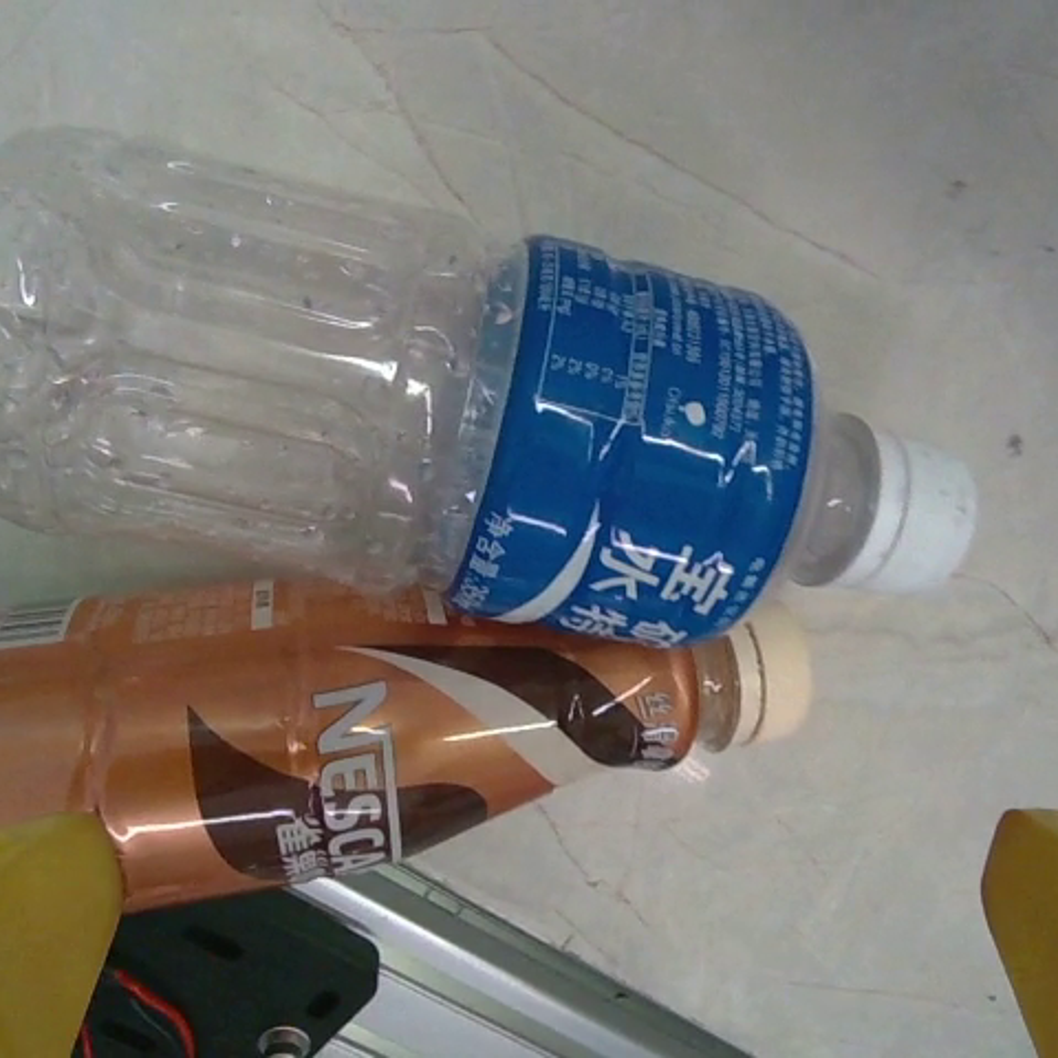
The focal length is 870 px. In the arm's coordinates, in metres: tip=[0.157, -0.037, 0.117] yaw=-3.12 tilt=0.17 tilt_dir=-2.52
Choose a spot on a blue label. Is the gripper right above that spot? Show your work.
Blue label: at (646, 479)
Where the gripper would land: (503, 638)
Gap right in the image ~ 0.020 m
Gap up in the image ~ 0.030 m
Image right, in the arm's axes = (cos(yaw), sin(yaw)) = (cos(-3.12), sin(-3.12)) = (-1.000, -0.022)
Image up, in the arm's axes = (-sin(yaw), cos(yaw)) = (0.022, -1.000)
Move = gap right * image right + gap up * image up = 0.020 * (-1.000, -0.022) + 0.030 * (0.022, -1.000) = (-0.019, -0.030) m
New position = tip + move = (0.157, -0.037) + (-0.019, -0.030) = (0.138, -0.067) m
Length of the move = sqrt((-0.019)**2 + (-0.030)**2) = 0.036 m
Lined up (within 0.02 m)? 0.036 >= 0.02, so no
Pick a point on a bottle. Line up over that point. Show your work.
Bottle: at (283, 373)
Where the gripper would land: (503, 638)
Gap right in the image ~ -0.038 m
Gap up in the image ~ 0.035 m
Image right, in the arm's axes = (cos(yaw), sin(yaw)) = (cos(-3.12), sin(-3.12)) = (-1.000, -0.022)
Image up, in the arm's axes = (-sin(yaw), cos(yaw)) = (0.022, -1.000)
Move = gap right * image right + gap up * image up = -0.038 * (-1.000, -0.022) + 0.035 * (0.022, -1.000) = (0.039, -0.034) m
New position = tip + move = (0.157, -0.037) + (0.039, -0.034) = (0.196, -0.071) m
Length of the move = sqrt(0.039**2 + (-0.034)**2) = 0.052 m
Lined up before moving (within 0.02 m)? 0.052 >= 0.02, so no
